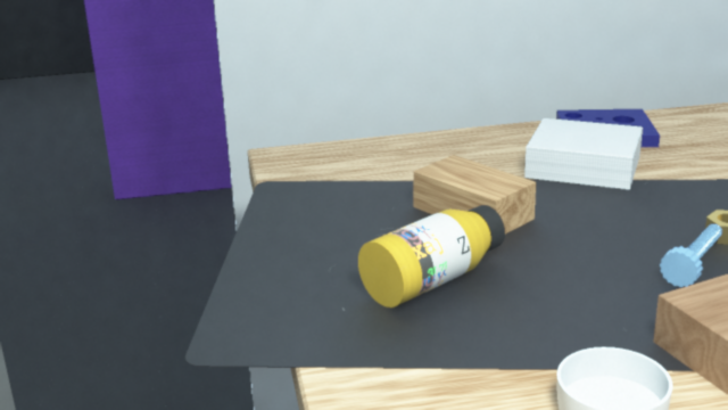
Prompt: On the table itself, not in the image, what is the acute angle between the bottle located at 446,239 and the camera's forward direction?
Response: 50°

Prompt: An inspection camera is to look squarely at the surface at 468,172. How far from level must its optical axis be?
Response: 90°

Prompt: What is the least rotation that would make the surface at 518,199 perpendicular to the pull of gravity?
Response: 90°

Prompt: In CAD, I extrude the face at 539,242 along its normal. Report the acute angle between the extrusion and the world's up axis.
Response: 0°

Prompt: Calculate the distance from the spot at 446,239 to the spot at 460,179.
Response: 111 millimeters

